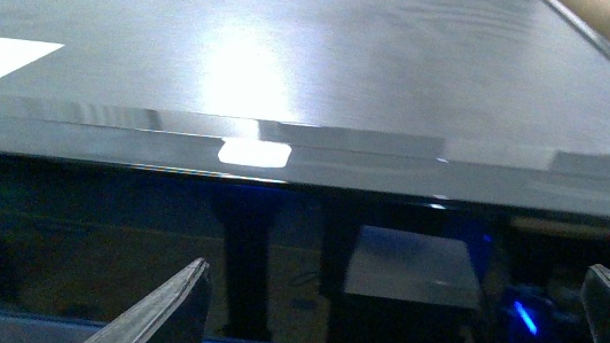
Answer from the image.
Operator: How far is it from the fingertips to the washing machine at (327, 38) in centimeters? Just the number.
Robot: 30.9
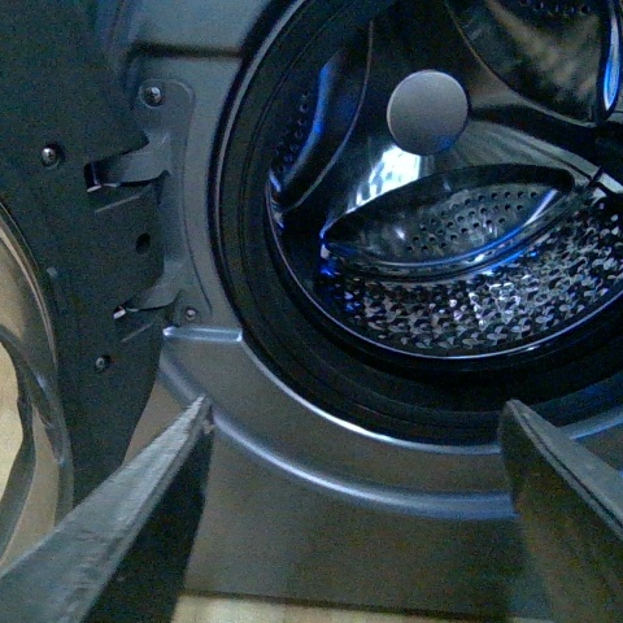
Operator: How far is it from the fingertips to the washing machine at (278, 443) in centimeters? Just the number.
Robot: 33.0
